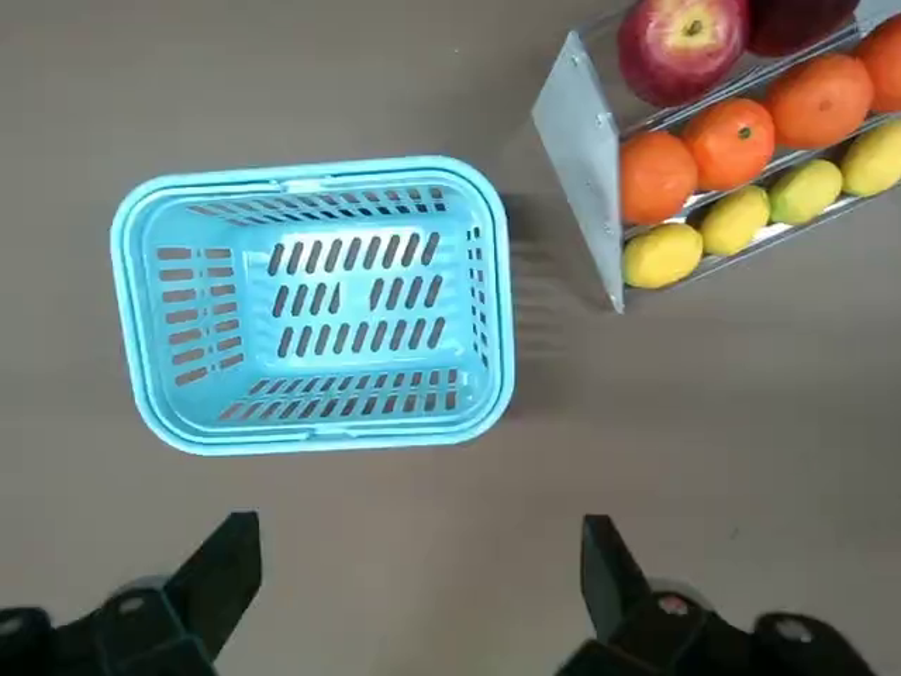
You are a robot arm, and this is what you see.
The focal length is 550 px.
The range from the camera to the blue basket is 622mm.
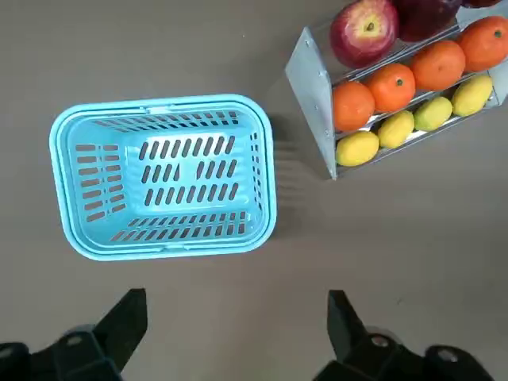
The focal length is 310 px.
The range from the camera to the apple at pixel (363, 29) is 351mm.
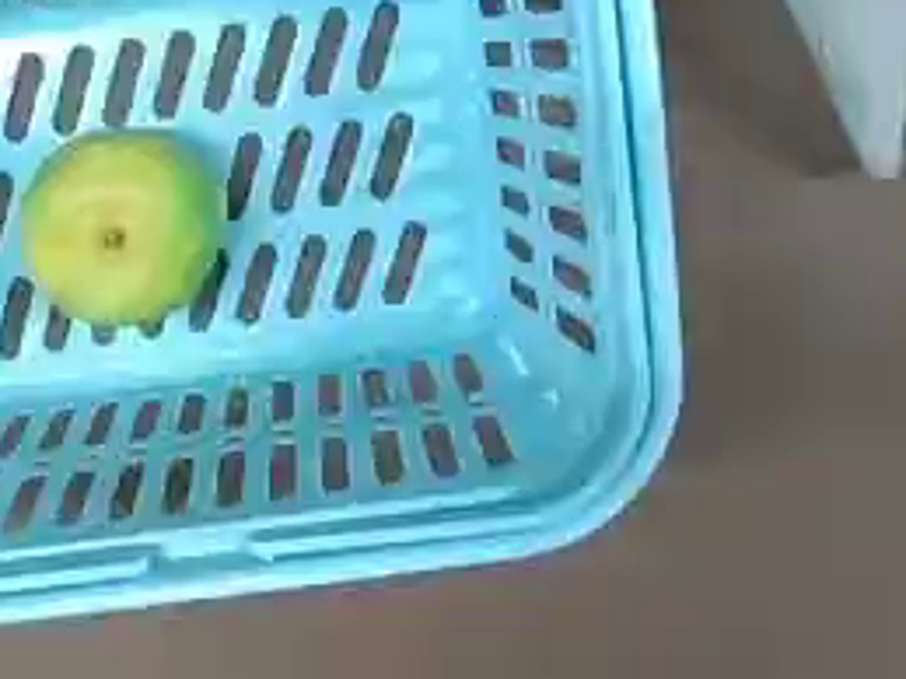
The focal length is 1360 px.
The range from the camera to the green apple at pixel (120, 215) is 528mm.
